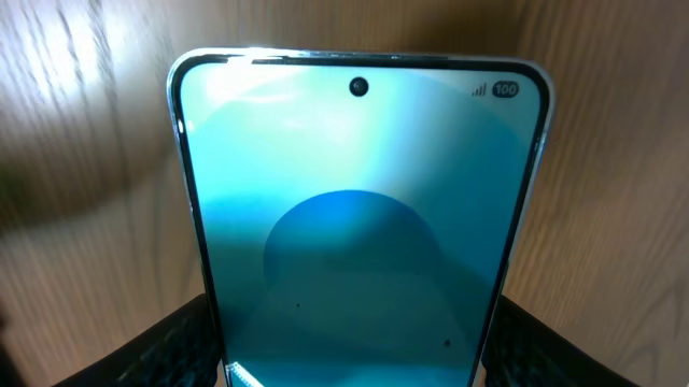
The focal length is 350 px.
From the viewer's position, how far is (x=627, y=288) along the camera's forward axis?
0.363m

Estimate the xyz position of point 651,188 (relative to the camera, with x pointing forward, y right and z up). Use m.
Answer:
(0.311, 0.274, 0.005)

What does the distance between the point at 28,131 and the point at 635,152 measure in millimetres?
439

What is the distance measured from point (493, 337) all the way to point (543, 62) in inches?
8.94

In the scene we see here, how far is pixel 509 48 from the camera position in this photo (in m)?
0.235

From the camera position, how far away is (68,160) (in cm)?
21.5

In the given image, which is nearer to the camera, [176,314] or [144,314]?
[176,314]

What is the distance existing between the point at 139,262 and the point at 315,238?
230 millimetres

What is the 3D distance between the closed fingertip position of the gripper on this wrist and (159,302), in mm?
232

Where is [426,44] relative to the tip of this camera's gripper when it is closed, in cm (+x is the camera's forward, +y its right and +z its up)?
(13.0, 5.2, 13.0)

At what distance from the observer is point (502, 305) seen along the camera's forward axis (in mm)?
85

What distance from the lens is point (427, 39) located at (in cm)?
22.4

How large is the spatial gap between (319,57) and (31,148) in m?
0.235

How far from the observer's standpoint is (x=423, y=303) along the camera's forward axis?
0.084 m

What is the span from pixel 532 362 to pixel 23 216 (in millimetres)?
293

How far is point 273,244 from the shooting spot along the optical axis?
0.259ft

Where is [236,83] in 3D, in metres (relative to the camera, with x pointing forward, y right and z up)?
(0.066, -0.021, 0.021)

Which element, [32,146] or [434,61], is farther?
[32,146]

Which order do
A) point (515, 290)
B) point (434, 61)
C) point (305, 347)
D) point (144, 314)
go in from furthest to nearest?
point (515, 290) → point (144, 314) → point (305, 347) → point (434, 61)

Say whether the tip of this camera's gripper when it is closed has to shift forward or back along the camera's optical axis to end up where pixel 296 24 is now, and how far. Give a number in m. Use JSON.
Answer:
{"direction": "forward", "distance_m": 0.111}

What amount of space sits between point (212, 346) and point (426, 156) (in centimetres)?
7.5

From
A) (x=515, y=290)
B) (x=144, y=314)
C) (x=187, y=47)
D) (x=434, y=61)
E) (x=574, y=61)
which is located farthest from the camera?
(x=515, y=290)

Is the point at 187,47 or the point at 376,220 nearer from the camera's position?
the point at 376,220

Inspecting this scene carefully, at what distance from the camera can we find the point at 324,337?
0.089m

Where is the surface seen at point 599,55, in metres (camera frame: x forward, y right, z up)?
(0.249, 0.181, 0.100)

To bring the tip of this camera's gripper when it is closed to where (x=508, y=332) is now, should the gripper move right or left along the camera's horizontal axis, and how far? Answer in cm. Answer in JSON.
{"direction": "right", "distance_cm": 3.8}

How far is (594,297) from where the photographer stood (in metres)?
0.359
